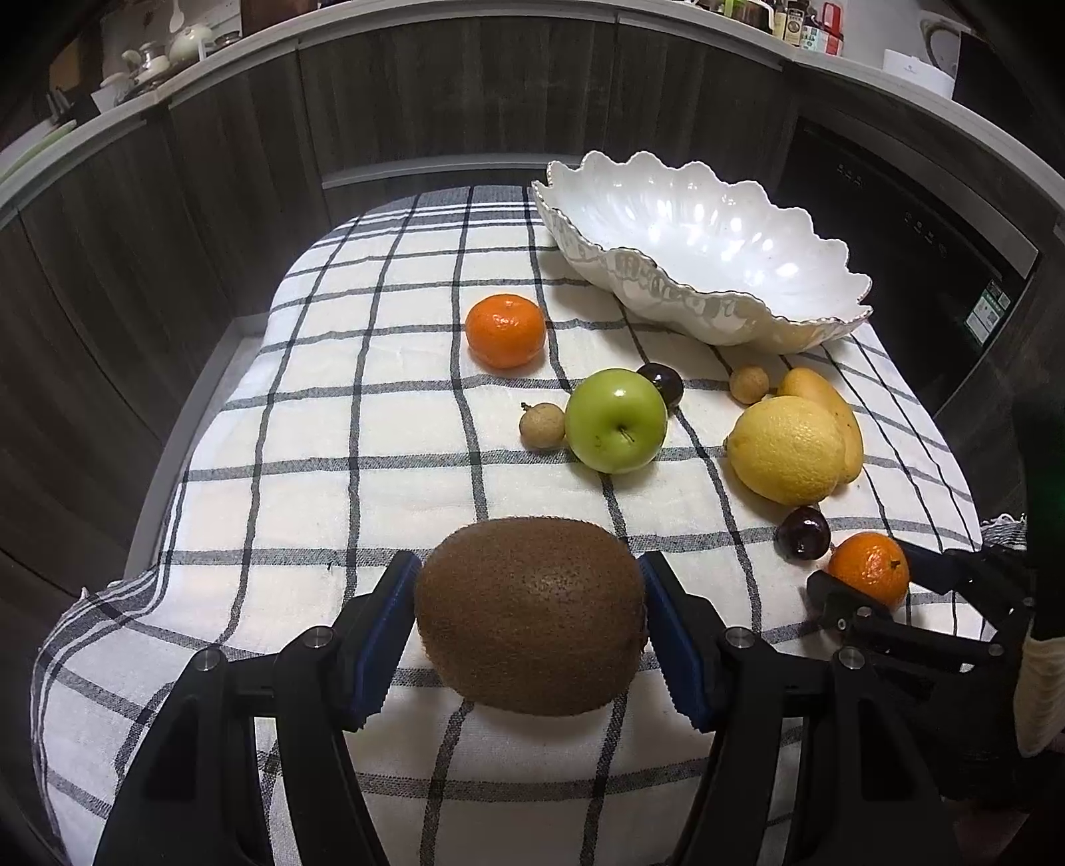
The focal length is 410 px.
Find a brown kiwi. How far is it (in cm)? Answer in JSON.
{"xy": [530, 615], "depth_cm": 8.4}
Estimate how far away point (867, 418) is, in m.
0.23
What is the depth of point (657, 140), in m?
0.62
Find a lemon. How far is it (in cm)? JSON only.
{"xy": [785, 446], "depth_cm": 16.0}
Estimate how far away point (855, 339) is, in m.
0.29
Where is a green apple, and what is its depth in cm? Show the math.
Location: (616, 413)
Endpoints: (616, 368), (616, 473)
Size in the image = 473 - 368 = 105 px
Physical size ≈ 4.7 cm
Depth = focal length · physical size / size in the image = 410 · 4.7 / 105 = 18.4 cm
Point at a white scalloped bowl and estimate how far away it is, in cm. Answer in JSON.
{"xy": [693, 250], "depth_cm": 33.7}
